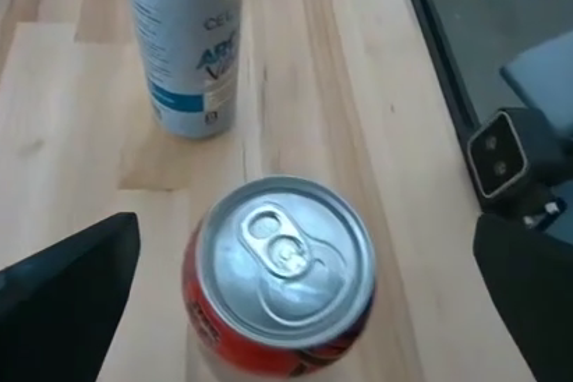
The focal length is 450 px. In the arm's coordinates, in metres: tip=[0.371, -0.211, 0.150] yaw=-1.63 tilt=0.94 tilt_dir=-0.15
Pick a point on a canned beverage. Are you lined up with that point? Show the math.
Canned beverage: pixel (280, 254)
Where the gripper would land if lowered straight down: (287, 277)
Gap right in the image ≈ -0.001 m
Gap up in the image ≈ 0.007 m
Image right, in the arm's axes = (cos(yaw), sin(yaw)) = (cos(-1.63), sin(-1.63)) = (-0.059, -0.998)
Image up, in the arm's axes = (-sin(yaw), cos(yaw)) = (0.998, -0.059)
Move = gap right * image right + gap up * image up = -0.001 * (-0.059, -0.998) + 0.007 * (0.998, -0.059) = (0.007, 0.001) m
Target = tip + move = (0.371, -0.211) + (0.007, 0.001) = (0.378, -0.210) m
Length of the move = sqrt(0.007^2 + 0.001^2) = 0.007 m
Lined up (within 0.02 m)? 0.007 < 0.02, so yes
